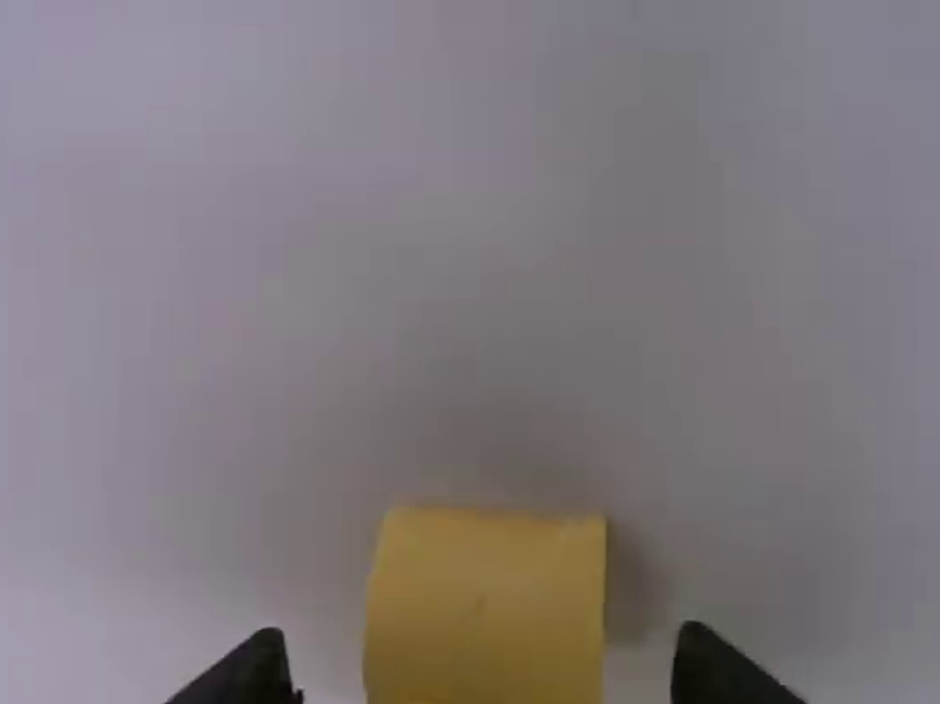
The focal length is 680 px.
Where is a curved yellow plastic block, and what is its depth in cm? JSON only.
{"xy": [482, 663], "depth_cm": 8.0}
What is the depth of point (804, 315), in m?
0.081
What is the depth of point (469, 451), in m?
0.097
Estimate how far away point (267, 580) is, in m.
0.115
